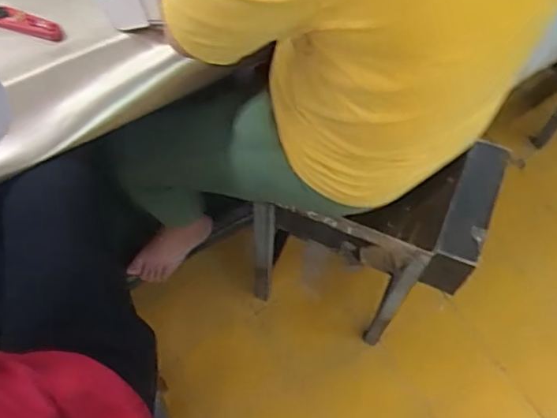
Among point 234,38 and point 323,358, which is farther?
point 323,358

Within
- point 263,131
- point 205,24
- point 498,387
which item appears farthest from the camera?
point 498,387

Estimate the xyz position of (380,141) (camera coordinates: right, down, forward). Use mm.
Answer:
(117, -77, 671)

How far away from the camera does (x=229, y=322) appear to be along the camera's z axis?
1268 mm

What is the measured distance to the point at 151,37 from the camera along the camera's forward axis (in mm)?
724

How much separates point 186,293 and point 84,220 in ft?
1.01

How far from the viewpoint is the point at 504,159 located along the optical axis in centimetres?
97.1

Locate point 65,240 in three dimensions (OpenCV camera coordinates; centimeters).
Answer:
(-37.1, 5.4, 100.5)

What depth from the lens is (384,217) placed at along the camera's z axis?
889mm

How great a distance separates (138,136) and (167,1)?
345mm

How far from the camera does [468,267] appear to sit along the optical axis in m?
0.92

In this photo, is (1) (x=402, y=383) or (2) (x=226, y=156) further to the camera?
(1) (x=402, y=383)

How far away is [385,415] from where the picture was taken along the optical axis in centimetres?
120.1

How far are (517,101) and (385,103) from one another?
1093 millimetres

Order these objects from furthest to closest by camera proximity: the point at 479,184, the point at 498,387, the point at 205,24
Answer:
the point at 498,387 → the point at 479,184 → the point at 205,24

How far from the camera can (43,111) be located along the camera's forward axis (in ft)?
2.25

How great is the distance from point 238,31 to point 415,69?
180 millimetres

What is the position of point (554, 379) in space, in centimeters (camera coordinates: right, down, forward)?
(58.2, 36.1, 122.5)

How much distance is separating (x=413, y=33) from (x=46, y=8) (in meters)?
0.47

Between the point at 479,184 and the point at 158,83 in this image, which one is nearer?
the point at 158,83

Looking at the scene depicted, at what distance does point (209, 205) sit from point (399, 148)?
65.1 centimetres

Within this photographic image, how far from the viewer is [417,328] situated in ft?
4.12

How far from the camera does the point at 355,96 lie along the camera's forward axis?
0.63m
